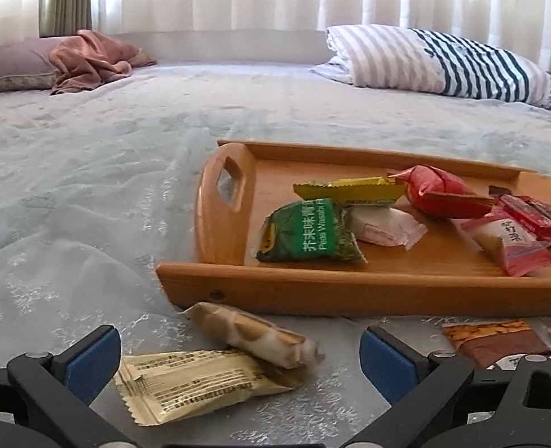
### How far does the camera sit from point x=39, y=101?
It's roughly 839 millimetres from the lens.

### Does point x=47, y=255 lie beyond 200 millimetres of the camera? Answer yes or no.
yes

### How far away does point x=378, y=301 sit from the point where this was shot?
About 217 millimetres from the camera.

